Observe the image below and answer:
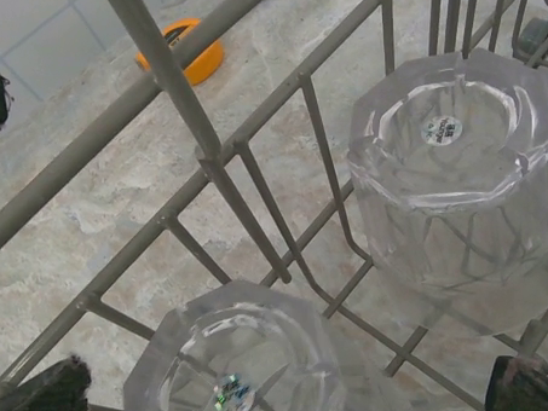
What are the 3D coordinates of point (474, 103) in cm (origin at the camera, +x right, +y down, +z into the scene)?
(6.6, -3.4, 15.5)

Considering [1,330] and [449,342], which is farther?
[1,330]

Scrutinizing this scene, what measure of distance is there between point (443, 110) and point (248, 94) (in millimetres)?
227

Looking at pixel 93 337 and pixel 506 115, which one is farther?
pixel 93 337

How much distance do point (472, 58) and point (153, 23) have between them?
12.4cm

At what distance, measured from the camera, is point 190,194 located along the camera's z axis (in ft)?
0.422

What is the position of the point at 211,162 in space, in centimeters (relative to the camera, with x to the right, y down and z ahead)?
(-1.6, -1.1, 11.9)

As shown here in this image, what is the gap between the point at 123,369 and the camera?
0.279 metres

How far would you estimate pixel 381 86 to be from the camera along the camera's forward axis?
0.174m

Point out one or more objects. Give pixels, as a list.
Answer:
- upturned clear cup (235, 399)

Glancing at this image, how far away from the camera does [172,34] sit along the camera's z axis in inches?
15.42

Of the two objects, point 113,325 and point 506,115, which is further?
point 113,325

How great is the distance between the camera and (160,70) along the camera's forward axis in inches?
3.36

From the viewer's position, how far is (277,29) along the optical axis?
1.296ft

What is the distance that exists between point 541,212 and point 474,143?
0.034 meters

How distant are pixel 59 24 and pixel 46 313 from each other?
0.287 m

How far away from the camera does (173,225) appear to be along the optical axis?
128mm

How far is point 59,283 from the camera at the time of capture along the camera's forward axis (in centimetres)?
32.1
